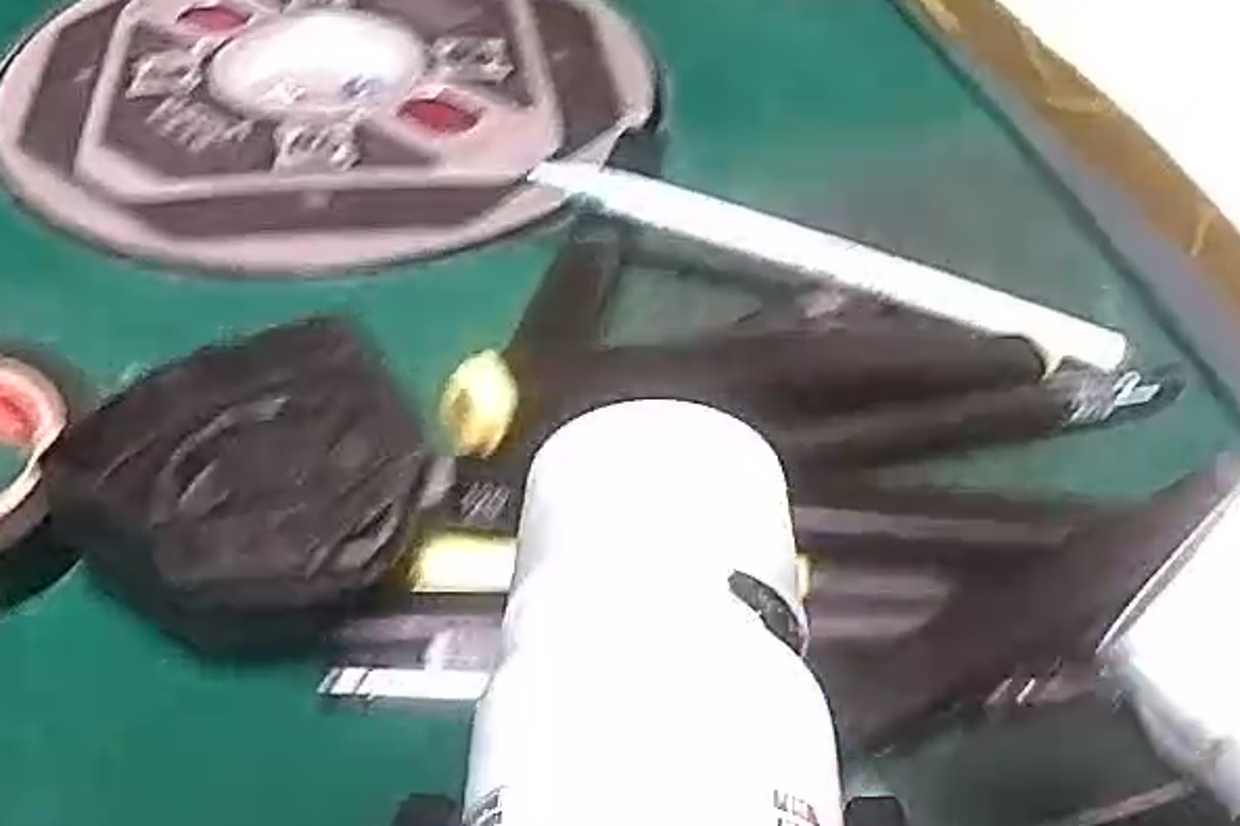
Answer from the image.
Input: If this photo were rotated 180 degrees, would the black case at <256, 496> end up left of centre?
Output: No.
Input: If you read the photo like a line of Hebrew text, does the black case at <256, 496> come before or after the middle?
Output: After.
